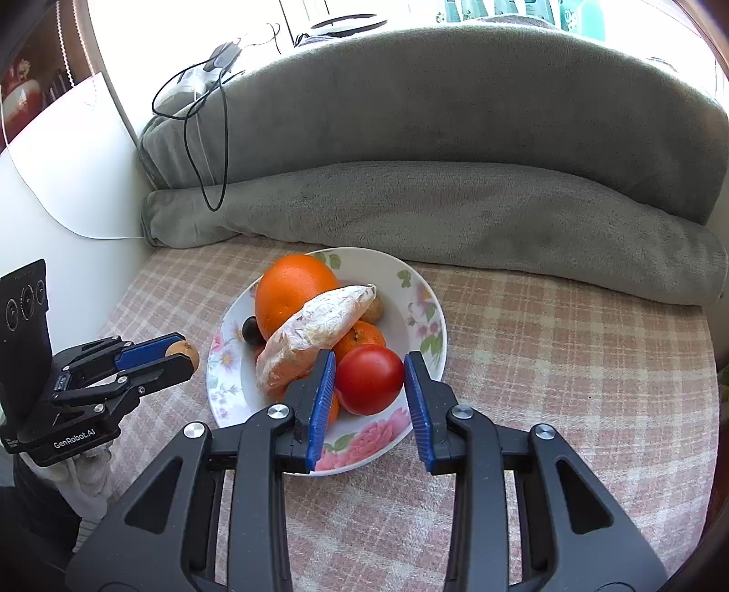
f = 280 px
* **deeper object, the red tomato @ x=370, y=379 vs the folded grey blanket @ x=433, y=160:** The folded grey blanket
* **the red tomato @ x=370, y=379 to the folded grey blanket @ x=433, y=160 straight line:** 20.2 cm
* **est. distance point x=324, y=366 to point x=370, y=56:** 23.0 cm
